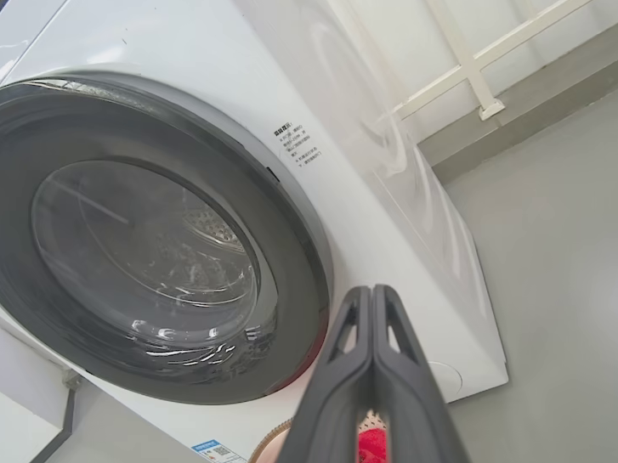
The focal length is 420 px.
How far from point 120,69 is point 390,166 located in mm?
331

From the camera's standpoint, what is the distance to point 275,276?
0.514 meters

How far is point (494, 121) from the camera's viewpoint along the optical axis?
121.7 centimetres

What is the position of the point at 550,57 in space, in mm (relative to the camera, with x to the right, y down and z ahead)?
(750, -546, 1259)

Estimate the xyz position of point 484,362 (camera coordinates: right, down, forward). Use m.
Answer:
(0.252, 0.189, 0.565)

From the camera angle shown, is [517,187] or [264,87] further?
[517,187]

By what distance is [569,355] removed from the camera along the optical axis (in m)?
0.575

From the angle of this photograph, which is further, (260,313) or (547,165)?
(547,165)

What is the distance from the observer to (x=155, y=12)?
41.5 centimetres

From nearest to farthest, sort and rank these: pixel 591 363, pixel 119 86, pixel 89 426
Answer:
pixel 119 86 < pixel 591 363 < pixel 89 426

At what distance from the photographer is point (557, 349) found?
1.964 feet

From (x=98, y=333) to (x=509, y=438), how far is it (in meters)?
0.626

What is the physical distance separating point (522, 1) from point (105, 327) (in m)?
1.317

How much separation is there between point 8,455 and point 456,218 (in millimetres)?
2073

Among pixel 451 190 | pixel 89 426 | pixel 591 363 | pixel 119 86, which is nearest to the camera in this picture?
pixel 119 86

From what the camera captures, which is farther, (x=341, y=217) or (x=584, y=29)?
(x=584, y=29)

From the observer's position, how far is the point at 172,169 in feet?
1.511

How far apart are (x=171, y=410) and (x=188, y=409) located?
0.120 ft

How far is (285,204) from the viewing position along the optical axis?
439 mm

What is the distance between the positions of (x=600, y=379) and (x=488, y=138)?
2.752 feet

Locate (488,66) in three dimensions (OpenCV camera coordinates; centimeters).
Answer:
(57.5, -53.0, 132.3)

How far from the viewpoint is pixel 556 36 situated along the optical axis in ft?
4.024

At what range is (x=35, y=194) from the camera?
54.5 centimetres
